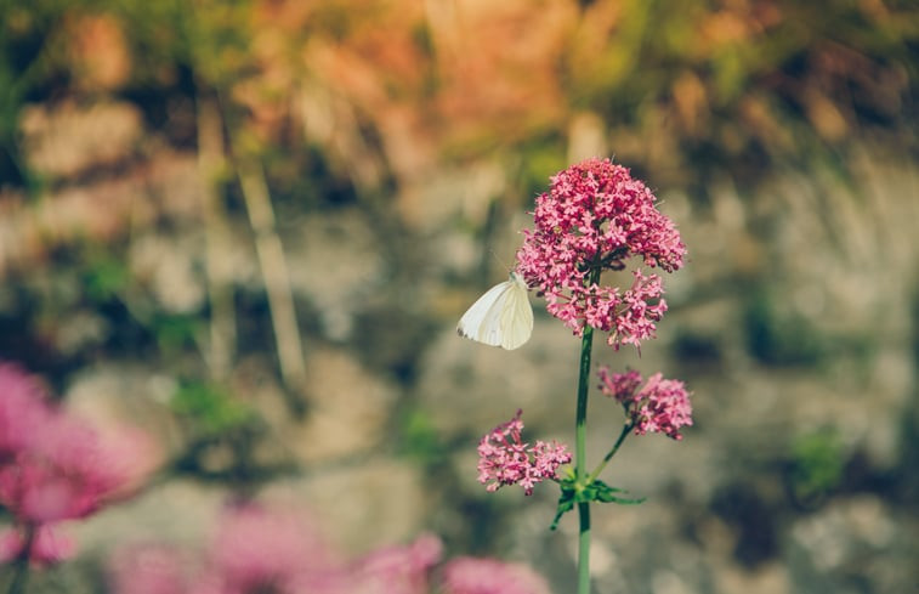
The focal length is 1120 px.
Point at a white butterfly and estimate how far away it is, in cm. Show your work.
Pixel: (500, 316)
Opposite edges: (470, 338), (526, 294)
Apparent size = √((526 − 470)² + (338 − 294)²) = 71 px
Physical size ≈ 3.0 cm
Depth = focal length × physical size ÷ apparent size = 1120 × 3.0 ÷ 71 = 47.3 cm
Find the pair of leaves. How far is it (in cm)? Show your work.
Pixel: (588, 497)
Opposite edges: (559, 501), (642, 497)
Apparent size = √((642 − 559)² + (501 − 497)²) = 83 px
Physical size ≈ 3.5 cm
Depth = focal length × physical size ÷ apparent size = 1120 × 3.5 ÷ 83 = 47.2 cm
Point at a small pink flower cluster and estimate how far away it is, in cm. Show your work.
Pixel: (600, 242)
Opposite edges: (578, 164), (624, 341)
Apparent size = √((624 − 578)² + (341 − 164)²) = 183 px
Physical size ≈ 7.3 cm
Depth = focal length × physical size ÷ apparent size = 1120 × 7.3 ÷ 183 = 44.7 cm
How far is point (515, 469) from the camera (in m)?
0.450
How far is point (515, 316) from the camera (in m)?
0.471
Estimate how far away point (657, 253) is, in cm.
45.5
